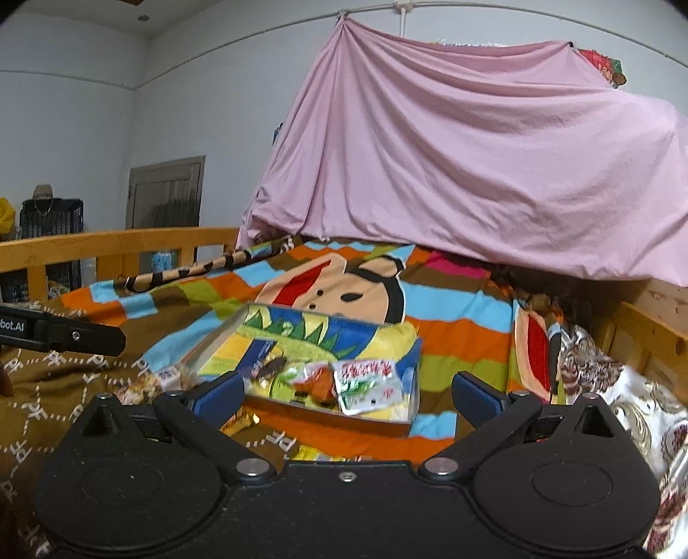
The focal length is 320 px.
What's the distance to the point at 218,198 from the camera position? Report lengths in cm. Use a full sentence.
Seen from the camera, the point at 218,198 lies at a depth of 150.0 centimetres.
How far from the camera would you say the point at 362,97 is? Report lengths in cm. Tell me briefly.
The scene depth at the point at 362,97 is 99.0 centimetres.
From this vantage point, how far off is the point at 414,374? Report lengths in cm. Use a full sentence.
The camera sees the point at 414,374 at a depth of 48.5 centimetres.
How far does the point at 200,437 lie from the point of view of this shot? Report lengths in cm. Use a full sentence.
The range from the camera to the point at 200,437 is 6.4 centimetres.
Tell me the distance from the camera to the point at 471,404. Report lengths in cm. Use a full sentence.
The camera sees the point at 471,404 at a depth of 10.9 centimetres.
